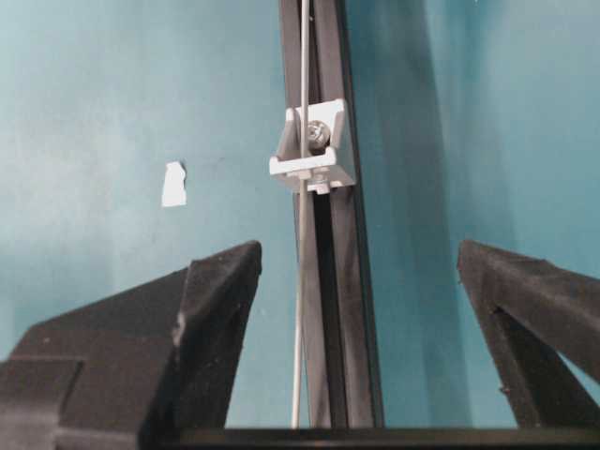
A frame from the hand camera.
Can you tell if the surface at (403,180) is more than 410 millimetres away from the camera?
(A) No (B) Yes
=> (A) No
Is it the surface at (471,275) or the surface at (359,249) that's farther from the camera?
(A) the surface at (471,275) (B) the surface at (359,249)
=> (B) the surface at (359,249)
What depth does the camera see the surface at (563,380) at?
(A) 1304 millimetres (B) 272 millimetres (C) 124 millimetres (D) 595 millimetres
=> (C) 124 millimetres
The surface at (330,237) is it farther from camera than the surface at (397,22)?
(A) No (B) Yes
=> (A) No
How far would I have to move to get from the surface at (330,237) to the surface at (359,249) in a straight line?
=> 11 millimetres.
